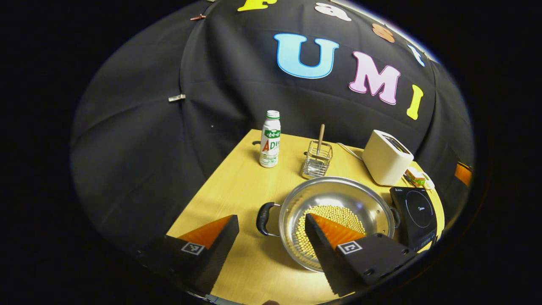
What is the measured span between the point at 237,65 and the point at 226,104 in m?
0.251

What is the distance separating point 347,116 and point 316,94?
0.745 ft

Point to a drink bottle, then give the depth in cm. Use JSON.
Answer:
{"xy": [270, 140], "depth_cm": 38.0}

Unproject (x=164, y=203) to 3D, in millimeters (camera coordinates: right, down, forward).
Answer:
(-574, 290, 502)

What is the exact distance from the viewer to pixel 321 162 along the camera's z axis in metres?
0.372

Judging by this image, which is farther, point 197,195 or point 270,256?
point 197,195

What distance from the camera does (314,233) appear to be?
0.104 meters

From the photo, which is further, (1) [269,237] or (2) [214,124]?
(2) [214,124]

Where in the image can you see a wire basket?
(316, 163)

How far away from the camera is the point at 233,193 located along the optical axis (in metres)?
0.326

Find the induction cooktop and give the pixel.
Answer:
(417,212)

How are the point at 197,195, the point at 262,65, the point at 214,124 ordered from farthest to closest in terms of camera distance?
the point at 214,124
the point at 262,65
the point at 197,195

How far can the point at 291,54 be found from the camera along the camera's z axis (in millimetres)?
486

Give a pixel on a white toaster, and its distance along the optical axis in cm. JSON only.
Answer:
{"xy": [386, 157], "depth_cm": 37.3}

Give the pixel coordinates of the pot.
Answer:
(334, 220)

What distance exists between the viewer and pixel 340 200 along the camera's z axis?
12.04 inches

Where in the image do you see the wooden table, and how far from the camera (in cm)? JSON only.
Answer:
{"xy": [237, 186], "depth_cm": 35.0}

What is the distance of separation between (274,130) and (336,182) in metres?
0.224

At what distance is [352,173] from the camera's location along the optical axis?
1.485 feet

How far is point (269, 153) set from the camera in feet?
1.340

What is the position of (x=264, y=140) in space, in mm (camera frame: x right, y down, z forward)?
(-28, -47, 388)

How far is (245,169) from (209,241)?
0.341 m

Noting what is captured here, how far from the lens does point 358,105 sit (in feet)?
2.009
